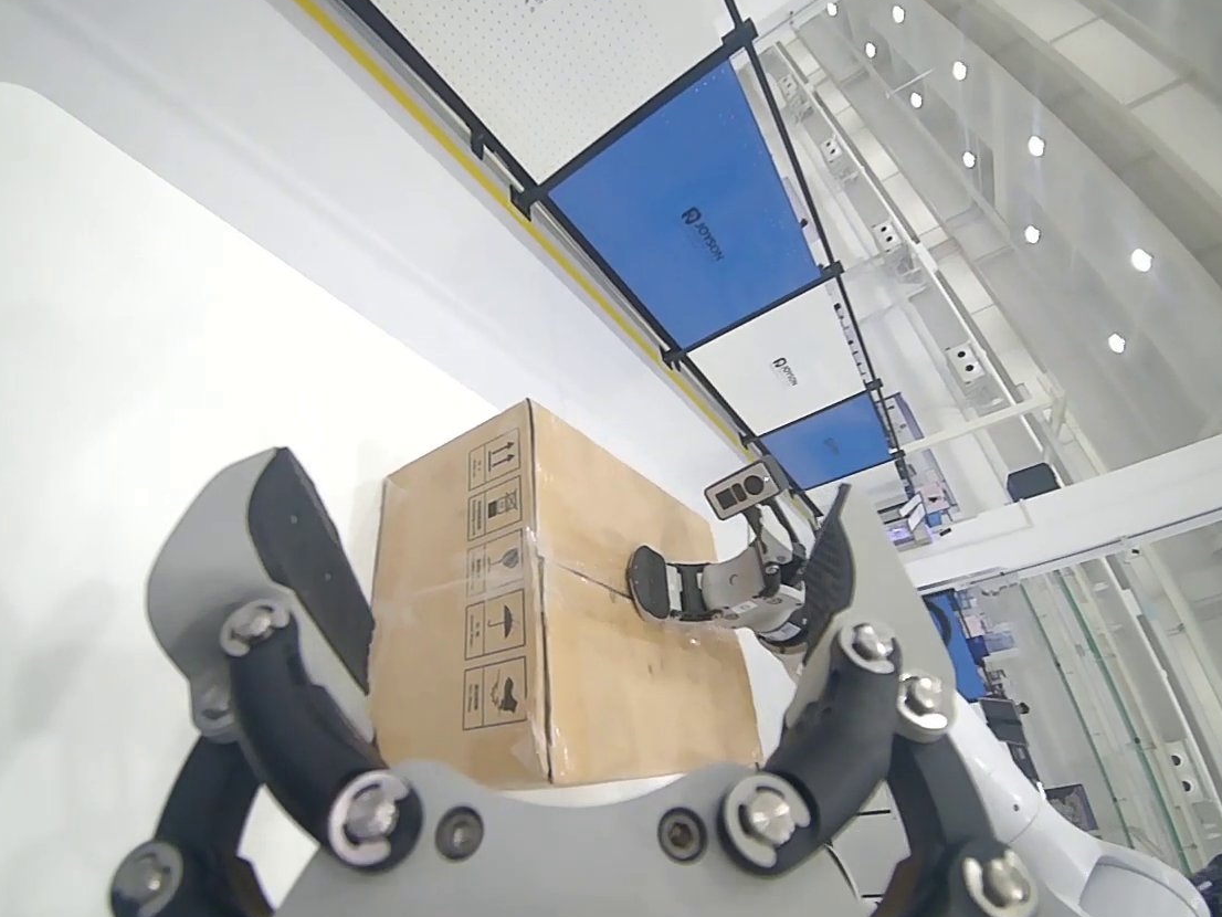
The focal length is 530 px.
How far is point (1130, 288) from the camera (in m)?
4.264
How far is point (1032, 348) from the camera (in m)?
5.287
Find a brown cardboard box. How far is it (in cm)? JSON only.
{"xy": [517, 666], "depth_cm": 28.9}
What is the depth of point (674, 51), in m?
1.978
